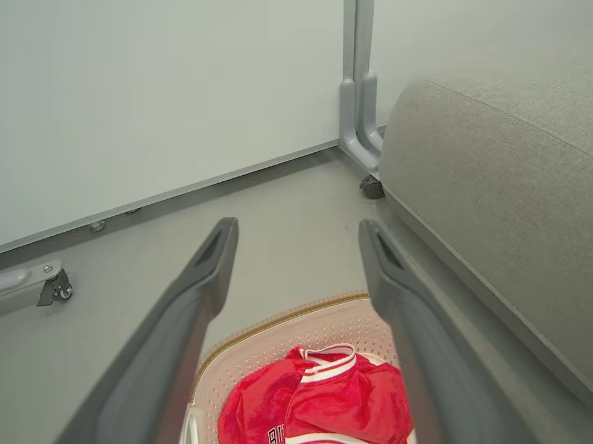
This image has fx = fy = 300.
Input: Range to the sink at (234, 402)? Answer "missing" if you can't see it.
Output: missing
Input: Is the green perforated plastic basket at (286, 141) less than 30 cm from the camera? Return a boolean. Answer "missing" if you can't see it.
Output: missing
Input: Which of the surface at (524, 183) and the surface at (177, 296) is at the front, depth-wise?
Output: the surface at (177, 296)
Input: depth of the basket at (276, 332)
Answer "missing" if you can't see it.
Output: approximately 39.7 cm
